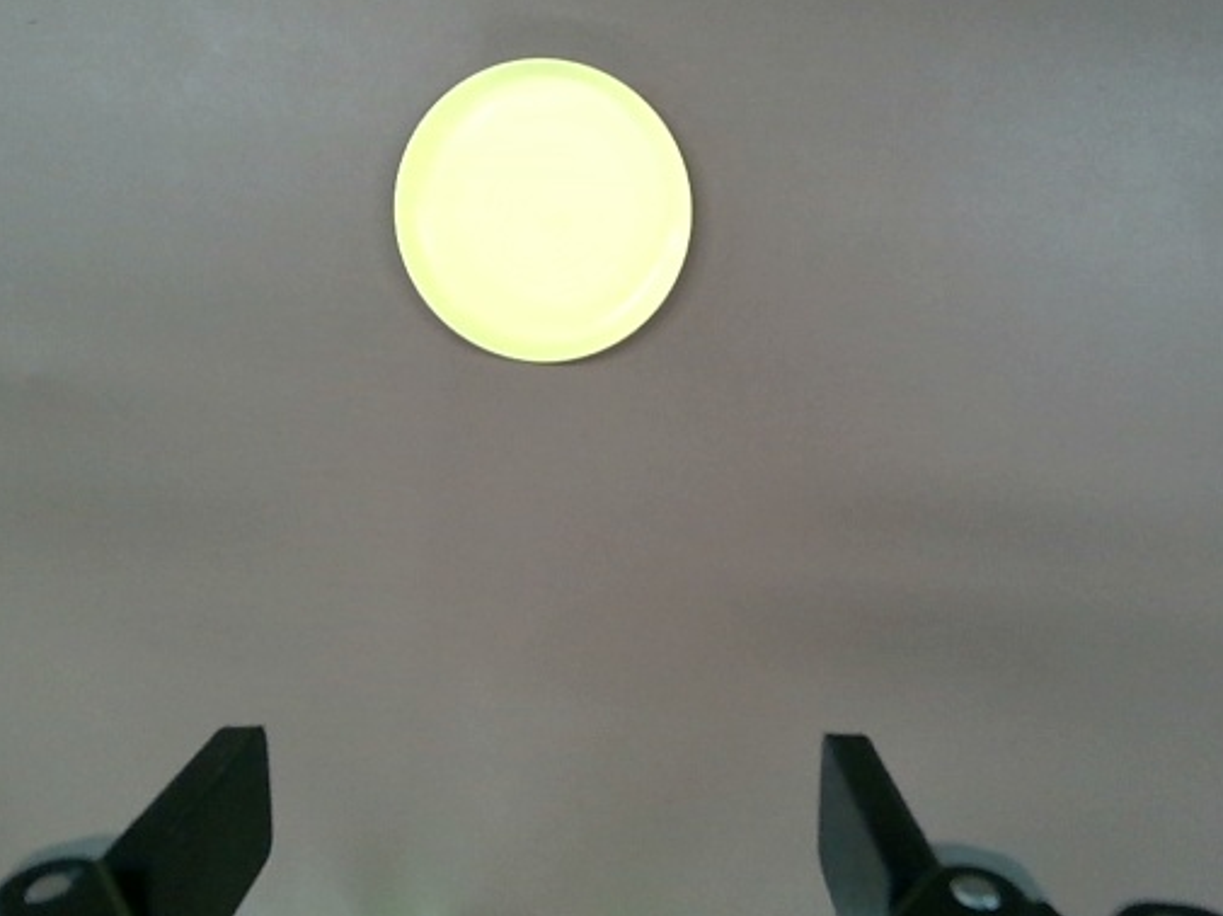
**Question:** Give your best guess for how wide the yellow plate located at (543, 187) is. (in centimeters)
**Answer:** Roughly 18.6 centimetres.

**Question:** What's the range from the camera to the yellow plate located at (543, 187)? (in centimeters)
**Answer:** Roughly 59.5 centimetres.

